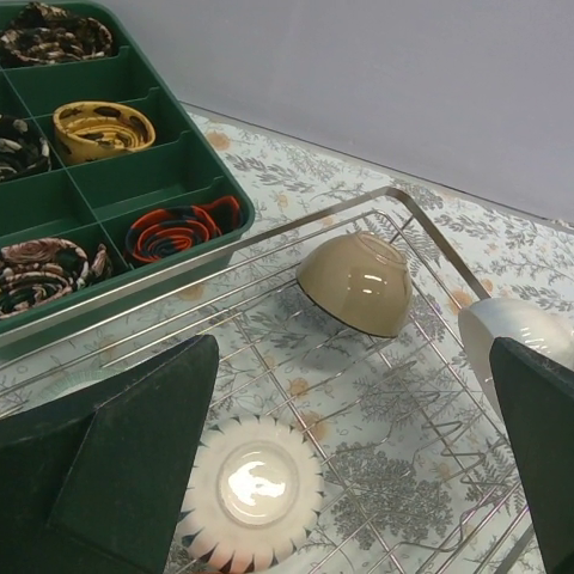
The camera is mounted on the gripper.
the beige bowl at (355, 275) grasp width - 9.7 cm
which farther the white patterned bowl at (251, 507) or the dish rack at (423, 495) - The dish rack
distance between the beige bowl at (355, 275) and the white patterned bowl at (251, 507) - 19.0 cm
